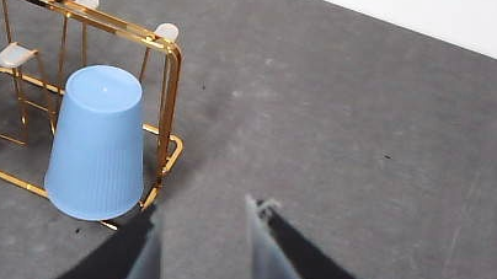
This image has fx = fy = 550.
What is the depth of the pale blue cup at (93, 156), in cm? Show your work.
Real size ≈ 12.2 cm
Edge pixels: (93, 66), (93, 219)
Size in the image = 219 - 66 = 153 px
Depth = focal length * real size / size in the image = 550 * 12.2 / 153 = 43.9 cm
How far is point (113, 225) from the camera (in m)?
0.494
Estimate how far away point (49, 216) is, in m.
0.487
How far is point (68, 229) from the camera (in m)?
0.482
